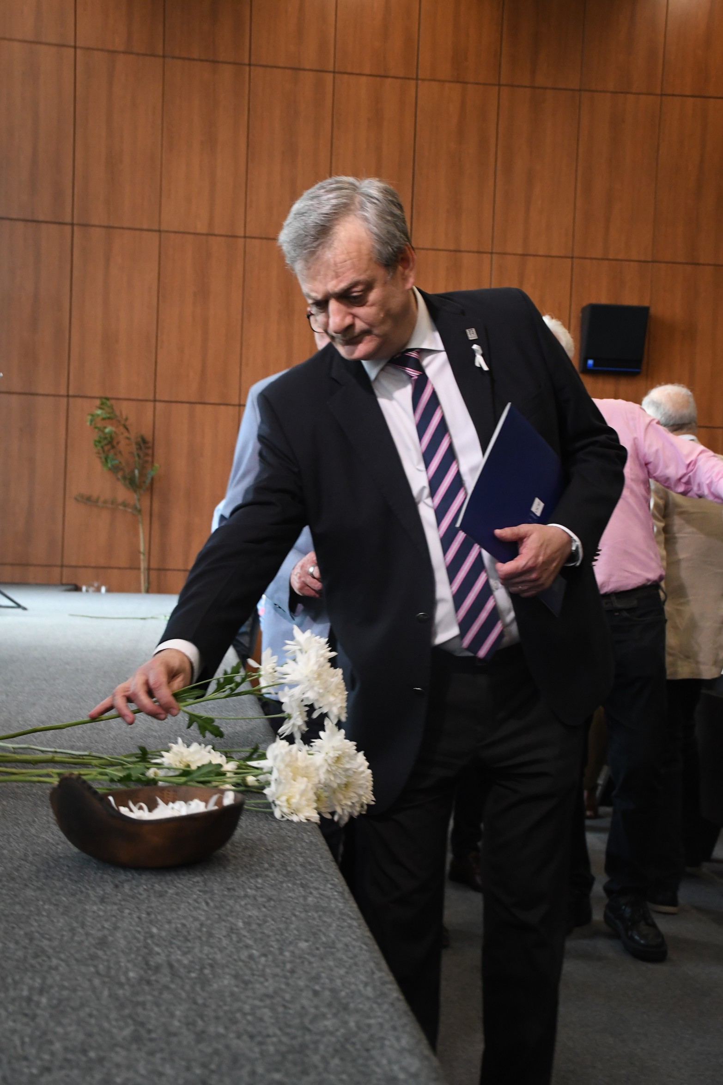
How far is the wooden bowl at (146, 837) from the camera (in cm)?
95.2
